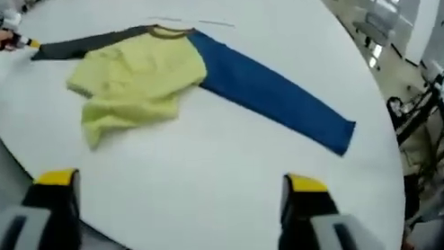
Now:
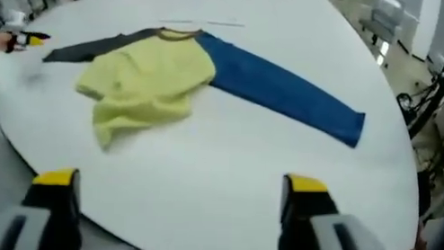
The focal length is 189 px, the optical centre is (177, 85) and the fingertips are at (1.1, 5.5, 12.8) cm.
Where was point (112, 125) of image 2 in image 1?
[100, 124]
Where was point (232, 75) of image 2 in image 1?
[223, 77]
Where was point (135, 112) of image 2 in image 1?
[123, 112]
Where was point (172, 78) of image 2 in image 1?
[162, 78]
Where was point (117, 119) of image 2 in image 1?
[105, 118]
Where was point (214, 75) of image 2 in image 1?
[205, 76]
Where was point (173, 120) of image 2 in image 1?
[161, 121]
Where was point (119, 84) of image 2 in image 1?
[109, 82]
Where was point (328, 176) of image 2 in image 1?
[324, 178]
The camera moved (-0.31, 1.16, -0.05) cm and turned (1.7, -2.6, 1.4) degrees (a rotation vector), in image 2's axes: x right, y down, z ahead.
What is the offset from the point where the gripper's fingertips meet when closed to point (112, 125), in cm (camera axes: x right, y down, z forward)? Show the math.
In image 1: (100, 124)
Lens distortion: small
Without the rotation = (100, 124) rotated by (-1.7, 2.6, -1.4) degrees = (110, 131)
Parallax in y = 131 - 125 = 6 px, too small to triangulate
Depth ≈ 28.5 cm
Right of the camera ≈ -10.5 cm
Down from the camera ≈ 6.5 cm
Offset = (right, down, depth) - fingertips = (-10.5, 6.5, 28.5) - (1.1, 5.5, 12.8) = (-11.6, 1.0, 15.7) cm
Between the fingers? no
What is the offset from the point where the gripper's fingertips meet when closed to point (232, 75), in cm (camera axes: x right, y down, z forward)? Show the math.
In image 1: (223, 77)
Lens distortion: small
Without the rotation = (223, 77) rotated by (-1.7, 2.6, -1.4) degrees = (232, 81)
Parallax in y = 81 - 75 = 6 px, too small to triangulate
Depth ≈ 36.5 cm
Right of the camera ≈ 10.8 cm
Down from the camera ≈ -1.9 cm
Offset = (right, down, depth) - fingertips = (10.8, -1.9, 36.5) - (1.1, 5.5, 12.8) = (9.7, -7.4, 23.7) cm
Between the fingers? no
